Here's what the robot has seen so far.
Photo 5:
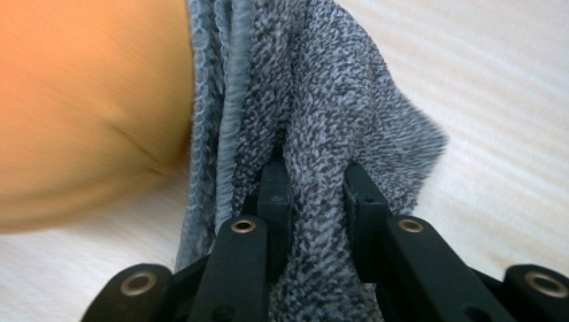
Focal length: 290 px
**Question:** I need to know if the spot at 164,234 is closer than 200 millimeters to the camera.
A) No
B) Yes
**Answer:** B

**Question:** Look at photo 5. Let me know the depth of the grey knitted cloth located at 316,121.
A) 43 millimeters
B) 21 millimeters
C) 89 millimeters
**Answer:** C

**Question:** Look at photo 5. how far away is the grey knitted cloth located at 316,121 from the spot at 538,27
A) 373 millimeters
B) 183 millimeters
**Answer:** B

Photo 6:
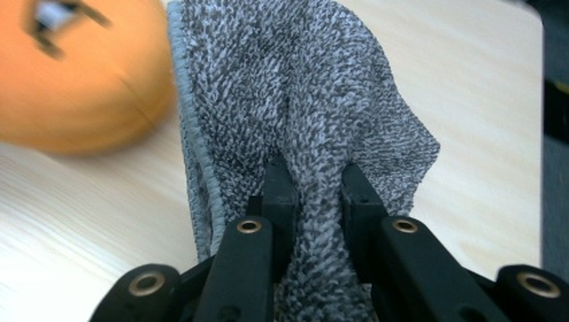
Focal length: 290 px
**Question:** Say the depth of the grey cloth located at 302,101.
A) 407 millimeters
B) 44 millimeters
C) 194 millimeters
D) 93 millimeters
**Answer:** D

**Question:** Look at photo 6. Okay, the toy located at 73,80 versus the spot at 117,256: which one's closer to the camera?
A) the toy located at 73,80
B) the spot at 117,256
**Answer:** A

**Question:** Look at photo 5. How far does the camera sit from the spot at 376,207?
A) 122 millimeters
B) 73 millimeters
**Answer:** B

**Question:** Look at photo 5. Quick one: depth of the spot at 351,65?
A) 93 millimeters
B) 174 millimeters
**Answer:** A

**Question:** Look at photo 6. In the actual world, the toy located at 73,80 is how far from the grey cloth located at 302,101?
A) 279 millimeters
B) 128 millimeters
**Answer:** B

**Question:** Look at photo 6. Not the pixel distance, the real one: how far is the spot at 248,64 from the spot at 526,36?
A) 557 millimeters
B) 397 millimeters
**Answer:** B

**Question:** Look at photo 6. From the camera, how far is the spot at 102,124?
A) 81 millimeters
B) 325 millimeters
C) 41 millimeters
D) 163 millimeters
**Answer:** D

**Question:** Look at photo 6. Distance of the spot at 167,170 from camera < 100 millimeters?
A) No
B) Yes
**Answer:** A

